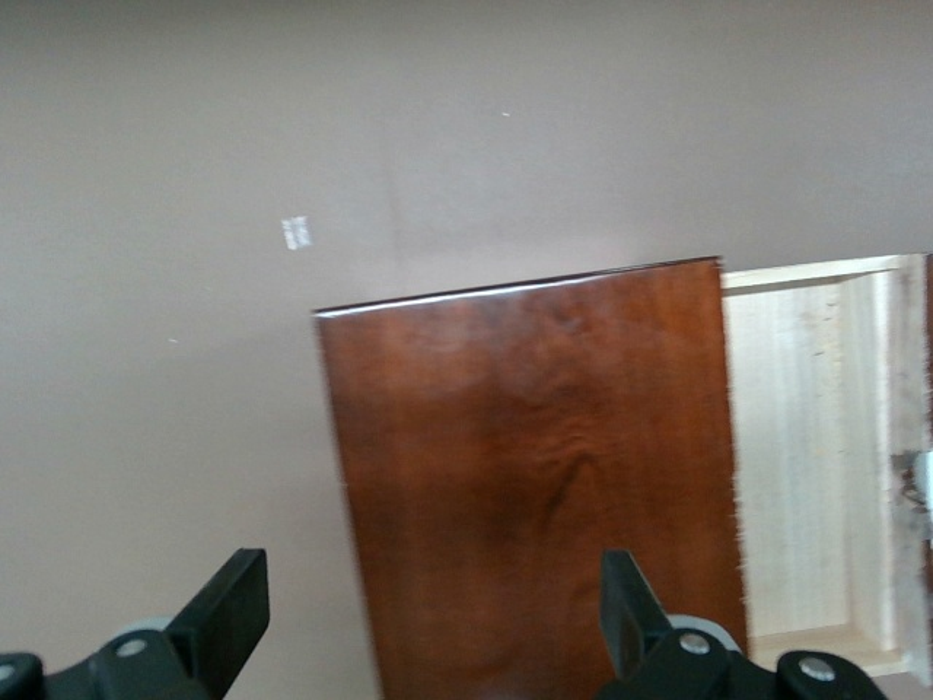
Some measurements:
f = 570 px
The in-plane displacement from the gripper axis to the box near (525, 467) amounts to 1.8 inches to the right and 1.0 inches down.
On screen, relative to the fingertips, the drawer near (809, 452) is higher.
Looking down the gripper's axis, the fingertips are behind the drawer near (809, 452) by 11.5 inches.
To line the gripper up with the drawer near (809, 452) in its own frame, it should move 11.3 inches to the right and 1.7 inches down.
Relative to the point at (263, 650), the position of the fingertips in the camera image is higher.
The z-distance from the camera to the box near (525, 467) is 14.3 inches.
